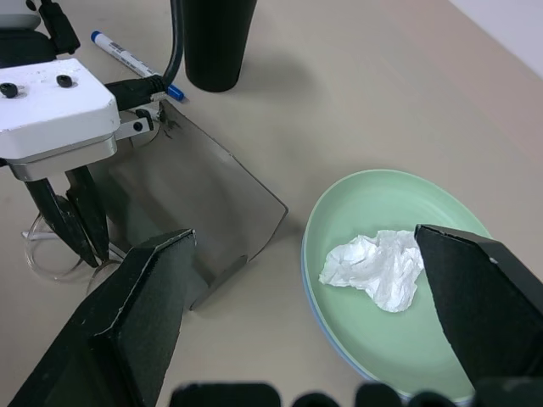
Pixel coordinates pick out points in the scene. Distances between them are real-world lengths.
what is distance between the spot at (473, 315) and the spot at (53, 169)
14.8 centimeters
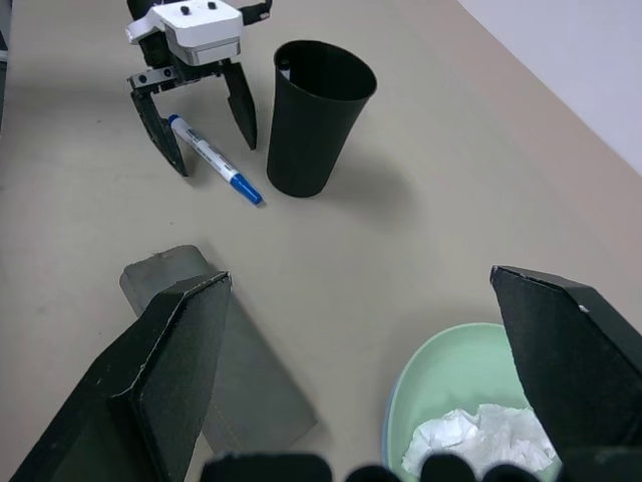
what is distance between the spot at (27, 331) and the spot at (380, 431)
23.3 centimeters
